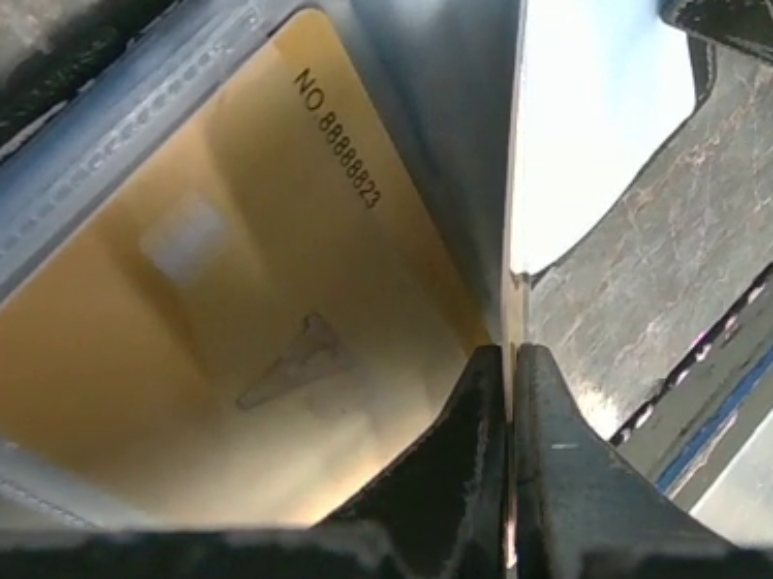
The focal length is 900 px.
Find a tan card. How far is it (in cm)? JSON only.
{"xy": [220, 358], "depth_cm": 10.9}
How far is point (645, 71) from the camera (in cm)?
16.6
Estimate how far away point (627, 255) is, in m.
0.22
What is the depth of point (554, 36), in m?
0.14
